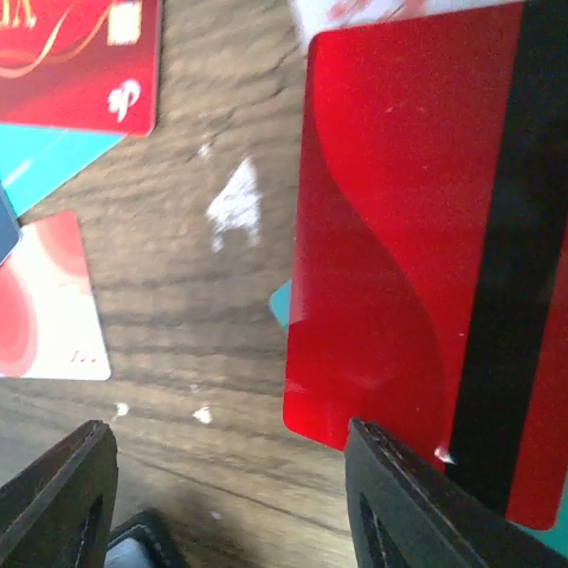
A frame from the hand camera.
**Question:** A card covers exactly one half of the image, right or left. Which half must it be if the white-pink card at (x=37, y=303) is showing? Format: JSON
**Answer:** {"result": "right"}

**Question:** Stretching a string straight from the camera to each, which of the white-pink card at (x=37, y=303) or the red credit card at (x=404, y=238) needs more string? Format: JSON
**Answer:** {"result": "the white-pink card"}

**Question:** If a robot asked for the item further right, in the camera's view, chose wrongly, which did it take, the white-pink card at (x=37, y=303) or the red credit card at (x=404, y=238)? Format: JSON
**Answer:** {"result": "the white-pink card"}

**Question:** Which way should the gripper drift, right or left, to steer clear of the red credit card at (x=404, y=238)? Format: JSON
**Answer:** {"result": "left"}

**Question:** Would the white-pink card at (x=37, y=303) need a longer hook than the red credit card at (x=404, y=238) to pull it in to the camera? Format: JSON
**Answer:** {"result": "yes"}

